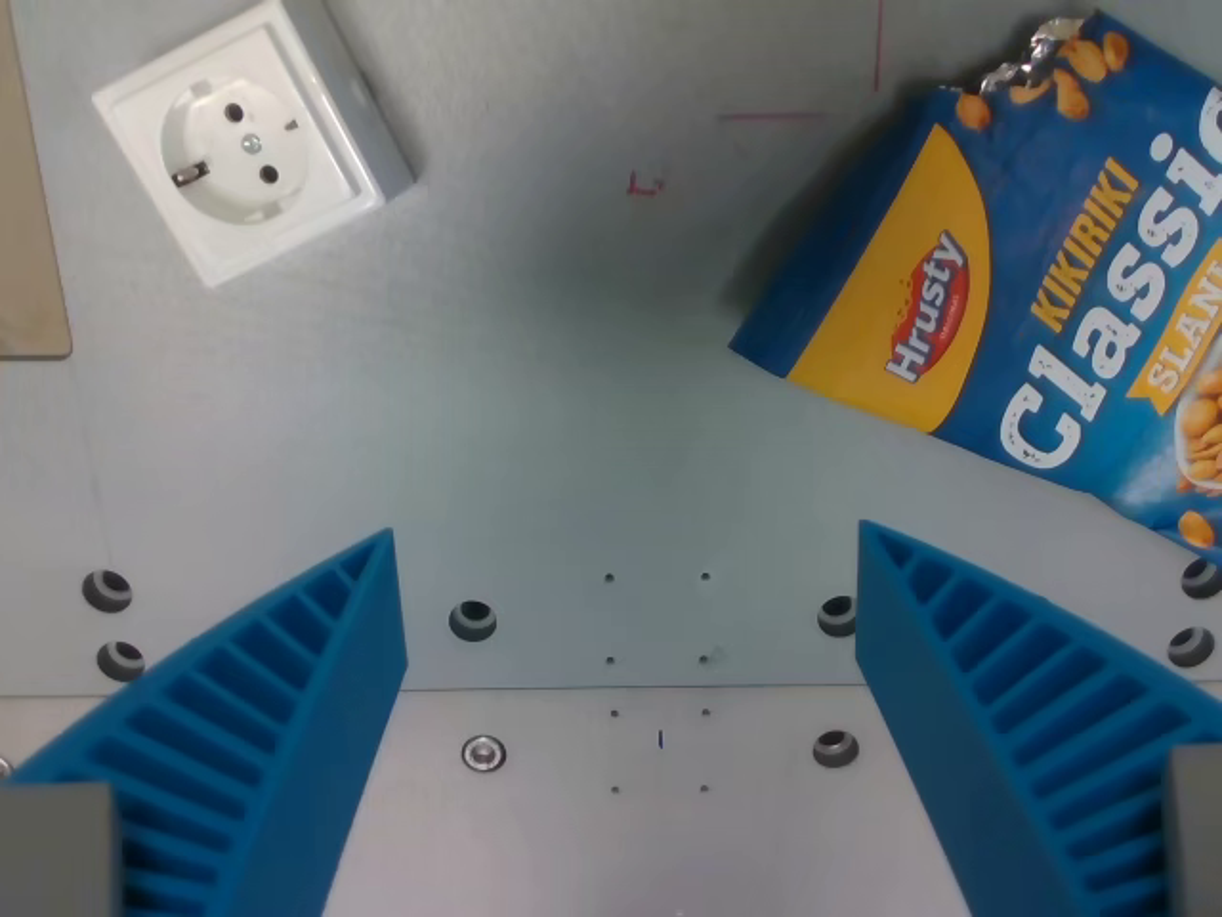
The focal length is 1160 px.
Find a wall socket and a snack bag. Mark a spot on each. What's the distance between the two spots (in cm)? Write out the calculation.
Wall socket: at (252, 138), depth ≈ 33.6 cm
Snack bag: at (1012, 287), depth ≈ 35.9 cm
Difference across the image ≈ 23.0 cm
Depth difference = 35.9 − 33.6 = 2.3 cm
Total distance = √(difference across the image² + depth difference²) = √(23.0² + 2.3²) = 23.1 cm
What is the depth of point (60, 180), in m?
0.373
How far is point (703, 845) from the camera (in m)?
0.479
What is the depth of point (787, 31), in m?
0.360
